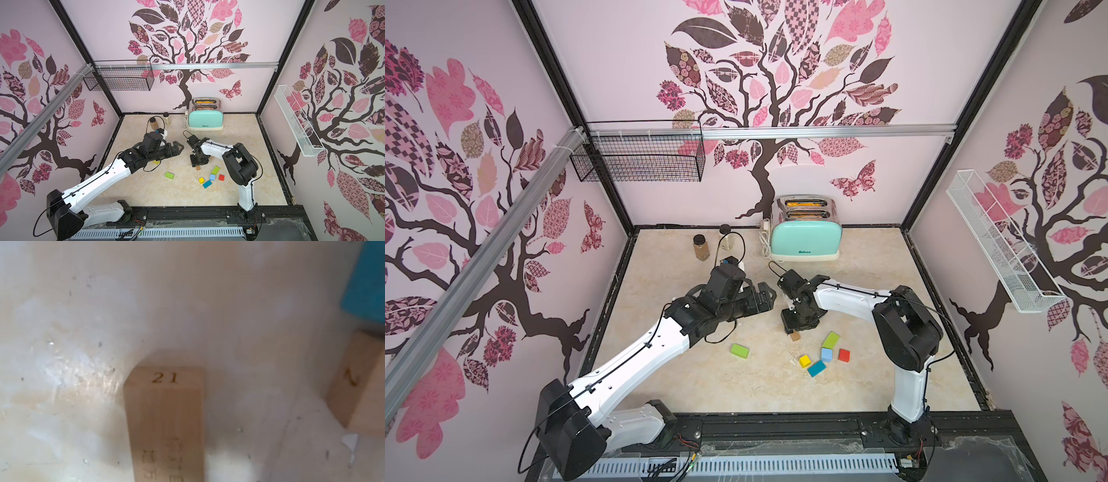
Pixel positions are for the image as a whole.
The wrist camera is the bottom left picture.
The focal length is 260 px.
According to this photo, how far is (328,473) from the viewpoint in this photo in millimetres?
103

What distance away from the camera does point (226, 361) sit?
0.090 metres

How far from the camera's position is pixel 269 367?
0.090 metres

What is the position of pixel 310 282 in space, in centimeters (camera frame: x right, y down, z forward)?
(3.4, -2.2, 8.1)

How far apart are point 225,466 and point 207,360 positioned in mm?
42

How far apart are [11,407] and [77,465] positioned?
0.036m

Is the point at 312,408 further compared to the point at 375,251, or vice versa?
the point at 312,408

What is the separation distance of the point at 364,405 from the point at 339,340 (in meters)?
0.019

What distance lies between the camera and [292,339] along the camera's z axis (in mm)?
87

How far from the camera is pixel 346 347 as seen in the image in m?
0.087

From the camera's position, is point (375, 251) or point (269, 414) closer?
point (375, 251)

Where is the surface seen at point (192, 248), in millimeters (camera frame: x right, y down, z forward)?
(0, -32, 79)

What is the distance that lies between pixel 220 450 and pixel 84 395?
56 mm

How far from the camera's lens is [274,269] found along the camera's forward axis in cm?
8.0

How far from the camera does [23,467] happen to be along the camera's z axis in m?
0.112

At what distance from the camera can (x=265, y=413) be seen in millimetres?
96
